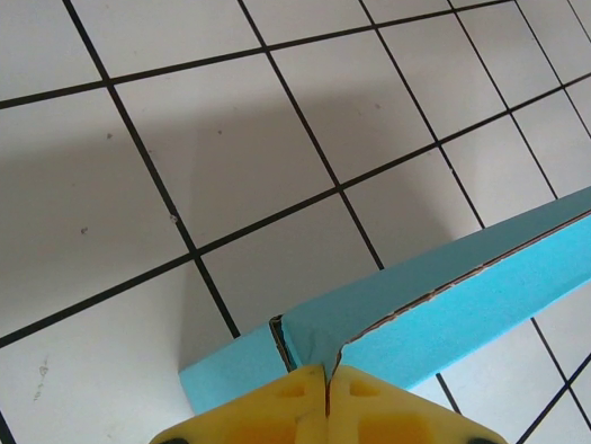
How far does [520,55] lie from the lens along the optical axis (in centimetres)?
40.8

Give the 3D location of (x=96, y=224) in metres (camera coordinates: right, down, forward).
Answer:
(-0.094, 0.001, 0.213)

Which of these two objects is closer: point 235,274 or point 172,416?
point 172,416

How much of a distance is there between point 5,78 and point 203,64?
9.8cm

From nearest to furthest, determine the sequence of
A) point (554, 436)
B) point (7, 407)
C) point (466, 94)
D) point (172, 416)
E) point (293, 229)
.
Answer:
point (7, 407), point (172, 416), point (293, 229), point (554, 436), point (466, 94)

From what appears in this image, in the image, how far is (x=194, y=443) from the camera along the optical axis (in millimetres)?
63

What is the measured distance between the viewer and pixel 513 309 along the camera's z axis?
0.414ft

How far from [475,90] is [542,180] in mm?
95

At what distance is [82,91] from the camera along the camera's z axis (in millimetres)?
228

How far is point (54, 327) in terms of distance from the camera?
19.4 centimetres

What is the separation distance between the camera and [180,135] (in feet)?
0.798

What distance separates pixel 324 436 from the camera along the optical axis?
0.210 ft

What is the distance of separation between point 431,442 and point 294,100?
24.6 cm

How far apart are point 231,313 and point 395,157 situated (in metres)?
0.157

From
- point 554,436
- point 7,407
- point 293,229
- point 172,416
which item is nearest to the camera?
point 7,407

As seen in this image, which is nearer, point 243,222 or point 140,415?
point 140,415

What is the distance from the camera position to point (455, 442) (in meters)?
0.061

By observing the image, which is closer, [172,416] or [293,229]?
[172,416]

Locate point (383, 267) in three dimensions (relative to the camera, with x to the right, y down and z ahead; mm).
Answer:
(55, 28, 274)

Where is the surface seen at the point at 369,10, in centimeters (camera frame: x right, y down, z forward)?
(5.6, -16.0, 33.6)

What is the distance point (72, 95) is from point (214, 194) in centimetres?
8.4

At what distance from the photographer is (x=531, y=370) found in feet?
0.991

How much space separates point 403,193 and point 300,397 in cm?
23.8
